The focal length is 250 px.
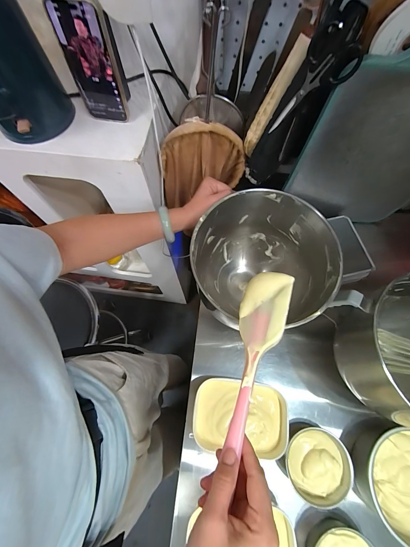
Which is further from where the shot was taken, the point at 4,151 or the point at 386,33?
the point at 4,151

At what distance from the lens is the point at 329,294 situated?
0.36 m

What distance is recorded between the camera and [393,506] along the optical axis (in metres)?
0.39

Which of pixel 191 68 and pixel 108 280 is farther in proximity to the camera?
pixel 108 280

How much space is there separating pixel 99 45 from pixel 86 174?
20.0 centimetres

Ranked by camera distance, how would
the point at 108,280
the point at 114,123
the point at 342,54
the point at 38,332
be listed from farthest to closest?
the point at 108,280 → the point at 114,123 → the point at 342,54 → the point at 38,332

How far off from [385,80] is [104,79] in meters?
0.41

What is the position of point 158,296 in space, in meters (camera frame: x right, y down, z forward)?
(-0.261, 0.132, 1.363)

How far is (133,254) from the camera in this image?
100.1 centimetres

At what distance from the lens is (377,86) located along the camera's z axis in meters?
0.33

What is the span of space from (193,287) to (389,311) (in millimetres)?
941

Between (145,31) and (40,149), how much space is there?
28.8 cm

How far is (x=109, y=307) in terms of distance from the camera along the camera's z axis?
1383 millimetres

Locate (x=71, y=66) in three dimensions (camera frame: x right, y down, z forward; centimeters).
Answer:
(-21.7, -33.5, 40.0)

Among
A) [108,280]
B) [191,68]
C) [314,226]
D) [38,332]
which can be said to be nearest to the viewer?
[38,332]

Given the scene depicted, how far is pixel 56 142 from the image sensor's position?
17.79 inches

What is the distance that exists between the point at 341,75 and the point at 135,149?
0.33 m

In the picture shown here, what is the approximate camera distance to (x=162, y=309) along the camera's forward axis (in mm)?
1418

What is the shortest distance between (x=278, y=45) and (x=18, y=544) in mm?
729

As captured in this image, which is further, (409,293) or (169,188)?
(169,188)

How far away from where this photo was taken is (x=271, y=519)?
7.90 inches

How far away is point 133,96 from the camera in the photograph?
1.623ft

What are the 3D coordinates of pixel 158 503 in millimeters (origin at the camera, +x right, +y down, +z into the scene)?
(-227, 1119, 1195)
